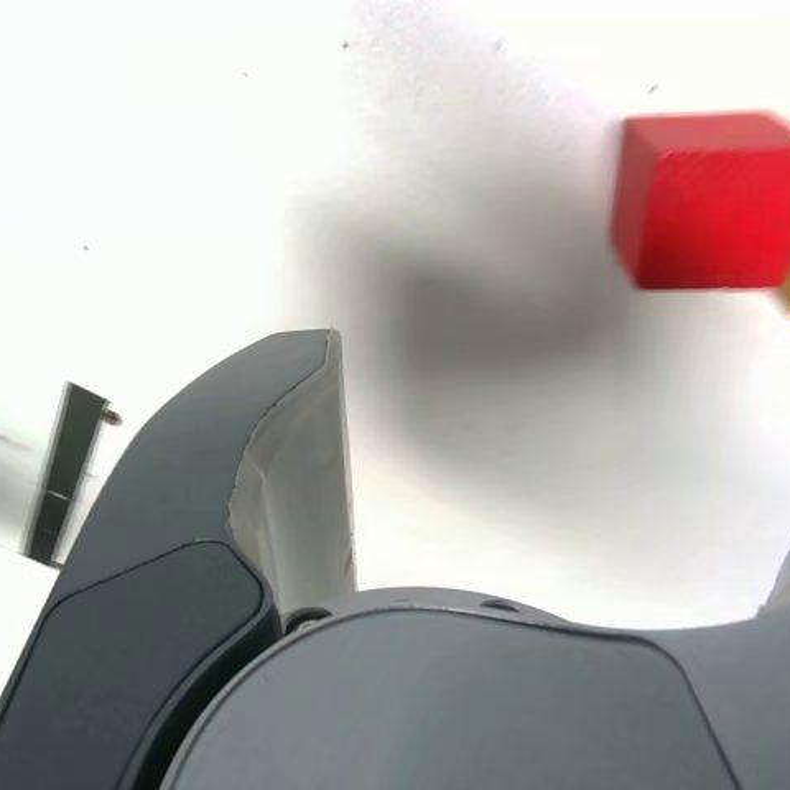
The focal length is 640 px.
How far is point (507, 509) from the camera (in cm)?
30.0
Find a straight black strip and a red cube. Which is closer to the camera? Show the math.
Straight black strip: at (83, 407), depth ≈ 30.2 cm
Red cube: at (716, 188), depth ≈ 17.2 cm
Comparison: 17.2 < 30.2
Closer to the camera: red cube
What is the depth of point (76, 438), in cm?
31.5
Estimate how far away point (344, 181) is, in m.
0.222
